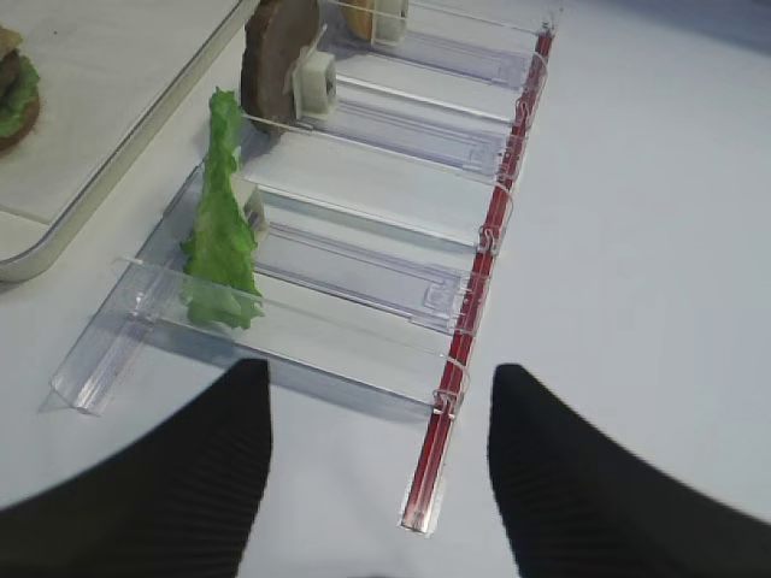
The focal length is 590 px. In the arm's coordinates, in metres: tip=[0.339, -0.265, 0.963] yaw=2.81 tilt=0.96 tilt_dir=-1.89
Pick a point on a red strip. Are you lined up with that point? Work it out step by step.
Red strip: at (440, 424)
Spot straight below the gripper: (390, 532)
Error right in the picture ~ 0.025 m
Error up in the picture ~ 0.049 m
Picture right, in the arm's axes = (cos(yaw), sin(yaw)) = (cos(2.81), sin(2.81)) = (-0.946, 0.326)
Picture up, in the arm's axes = (-sin(yaw), cos(yaw)) = (-0.326, -0.946)
Move = error right * picture right + error up * picture up = 0.025 * (-0.946, 0.326) + 0.049 * (-0.326, -0.946) = (-0.040, -0.038) m
New position = tip + move = (0.339, -0.265) + (-0.040, -0.038) = (0.299, -0.303) m
Distance to move = sqrt((-0.040)**2 + (-0.038)**2) = 0.055 m
Lined up (within 0.02 m)? 0.055 >= 0.02, so no
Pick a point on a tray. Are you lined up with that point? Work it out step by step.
Tray: at (374, 267)
Spot straight below the gripper: (390, 532)
Error right in the picture ~ -0.008 m
Error up in the picture ~ 0.141 m
Picture right, in the arm's axes = (cos(yaw), sin(yaw)) = (cos(2.81), sin(2.81)) = (-0.946, 0.326)
Picture up, in the arm's axes = (-sin(yaw), cos(yaw)) = (-0.326, -0.946)
Move = error right * picture right + error up * picture up = -0.008 * (-0.946, 0.326) + 0.141 * (-0.326, -0.946) = (-0.038, -0.136) m
New position = tip + move = (0.339, -0.265) + (-0.038, -0.136) = (0.301, -0.401) m
Distance to move = sqrt((-0.038)**2 + (-0.136)**2) = 0.141 m
Lined up (within 0.02 m)? 0.141 >= 0.02, so no
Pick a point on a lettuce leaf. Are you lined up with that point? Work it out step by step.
Lettuce leaf: at (221, 243)
Spot straight below the gripper: (390, 532)
Error right in the picture ~ -0.075 m
Error up in the picture ~ 0.110 m
Picture right, in the arm's axes = (cos(yaw), sin(yaw)) = (cos(2.81), sin(2.81)) = (-0.946, 0.326)
Picture up, in the arm's axes = (-sin(yaw), cos(yaw)) = (-0.326, -0.946)
Move = error right * picture right + error up * picture up = -0.075 * (-0.946, 0.326) + 0.110 * (-0.326, -0.946) = (0.035, -0.129) m
New position = tip + move = (0.339, -0.265) + (0.035, -0.129) = (0.374, -0.394) m
Distance to move = sqrt(0.035**2 + (-0.129)**2) = 0.134 m
Lined up (within 0.02 m)? 0.134 >= 0.02, so no
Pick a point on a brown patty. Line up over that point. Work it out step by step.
Brown patty: at (33, 108)
Spot straight below the gripper: (390, 532)
Error right in the picture ~ -0.226 m
Error up in the picture ~ 0.249 m
Picture right, in the arm's axes = (cos(yaw), sin(yaw)) = (cos(2.81), sin(2.81)) = (-0.946, 0.326)
Picture up, in the arm's axes = (-sin(yaw), cos(yaw)) = (-0.326, -0.946)
Move = error right * picture right + error up * picture up = -0.226 * (-0.946, 0.326) + 0.249 * (-0.326, -0.946) = (0.133, -0.309) m
New position = tip + move = (0.339, -0.265) + (0.133, -0.309) = (0.472, -0.574) m
Distance to move = sqrt(0.133**2 + (-0.309)**2) = 0.336 m
Already lined up (within 0.02 m)? 0.336 >= 0.02, so no
